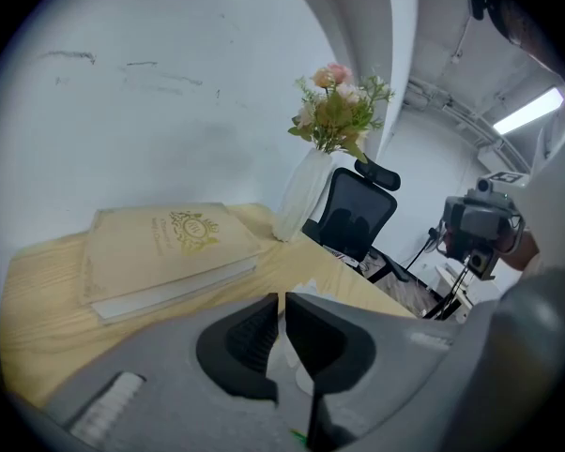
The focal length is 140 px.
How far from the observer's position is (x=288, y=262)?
28.2cm

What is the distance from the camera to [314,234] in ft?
2.109

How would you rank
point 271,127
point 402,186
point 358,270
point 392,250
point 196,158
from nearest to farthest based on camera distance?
point 196,158, point 271,127, point 358,270, point 402,186, point 392,250

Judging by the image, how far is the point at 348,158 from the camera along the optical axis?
42.76 inches

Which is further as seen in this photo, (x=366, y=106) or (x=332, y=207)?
(x=332, y=207)

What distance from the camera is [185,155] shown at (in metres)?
0.209

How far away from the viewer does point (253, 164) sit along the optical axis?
0.355 m

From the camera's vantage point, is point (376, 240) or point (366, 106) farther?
point (376, 240)

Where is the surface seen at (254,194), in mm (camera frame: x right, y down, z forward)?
(-86, -97, 427)

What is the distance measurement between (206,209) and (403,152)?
3.640 metres

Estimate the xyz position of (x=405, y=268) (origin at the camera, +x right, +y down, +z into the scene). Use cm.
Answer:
(275.4, 96.6, 249.6)

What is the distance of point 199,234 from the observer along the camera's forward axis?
17.8 cm

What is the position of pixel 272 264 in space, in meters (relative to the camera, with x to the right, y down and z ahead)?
(-0.018, 0.073, 0.258)

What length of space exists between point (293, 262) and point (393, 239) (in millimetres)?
3365

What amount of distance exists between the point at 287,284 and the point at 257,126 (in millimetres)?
346

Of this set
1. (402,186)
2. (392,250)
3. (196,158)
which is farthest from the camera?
(392,250)

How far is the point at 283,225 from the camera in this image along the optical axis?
31.0 cm

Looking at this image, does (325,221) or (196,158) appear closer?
(196,158)

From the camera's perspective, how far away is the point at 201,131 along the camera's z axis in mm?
206

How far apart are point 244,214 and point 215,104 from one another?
0.255 m

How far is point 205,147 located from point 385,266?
3.412 feet

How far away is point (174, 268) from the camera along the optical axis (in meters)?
0.124

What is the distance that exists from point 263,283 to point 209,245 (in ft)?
0.333
